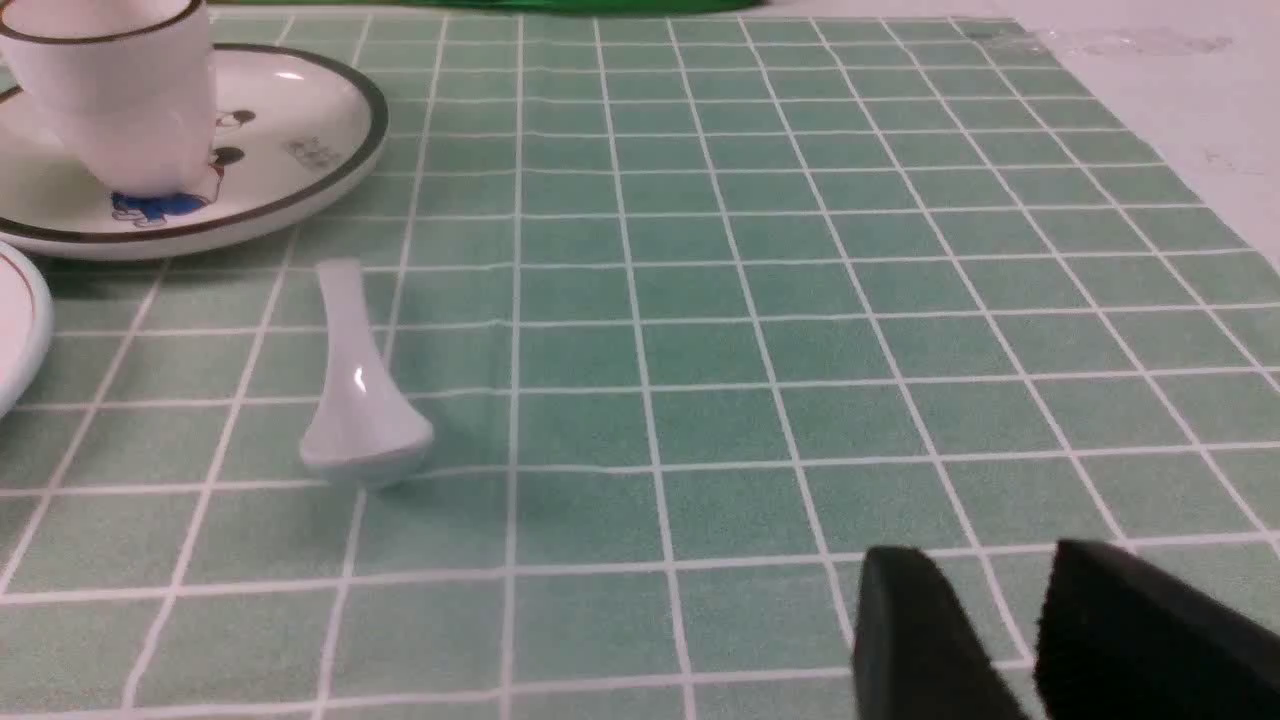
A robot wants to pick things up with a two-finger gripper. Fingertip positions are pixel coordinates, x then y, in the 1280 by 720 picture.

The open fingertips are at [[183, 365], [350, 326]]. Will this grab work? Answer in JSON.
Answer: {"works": false, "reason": "finger_hits_object"}

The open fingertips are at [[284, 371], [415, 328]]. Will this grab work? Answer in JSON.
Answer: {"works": true}

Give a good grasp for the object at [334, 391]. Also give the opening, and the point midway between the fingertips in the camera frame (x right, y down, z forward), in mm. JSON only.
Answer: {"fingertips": [[295, 373], [407, 345]], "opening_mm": 40, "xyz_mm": [-112, -6, 334]}

